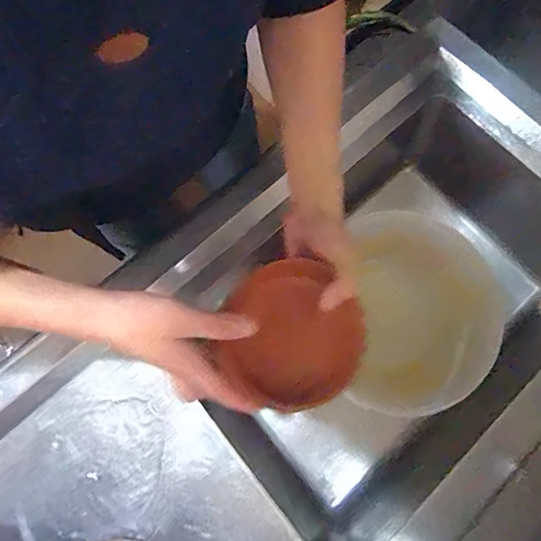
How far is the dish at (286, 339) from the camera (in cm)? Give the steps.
Opposite edges: (206, 344), (365, 344)
True span ≈ 13.3 cm
Span in pixels = 365 - 206 = 159 px
Focal length ≈ 470 px
Distance = focal length * true span / span in pixels = 470 * 13.3 / 159 = 39.3 cm
